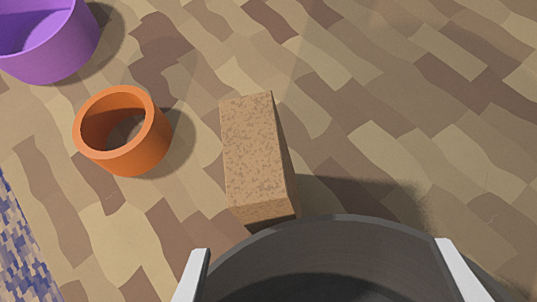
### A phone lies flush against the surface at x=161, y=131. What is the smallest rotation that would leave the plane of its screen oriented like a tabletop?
Around 90°

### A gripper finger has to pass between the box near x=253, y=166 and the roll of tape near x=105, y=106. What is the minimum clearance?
Around 12 centimeters

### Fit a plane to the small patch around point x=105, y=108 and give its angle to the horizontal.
Around 90°

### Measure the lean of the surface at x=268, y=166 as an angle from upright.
Around 90°

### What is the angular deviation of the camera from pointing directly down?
Around 29°

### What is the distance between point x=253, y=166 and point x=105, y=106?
Around 28 centimeters

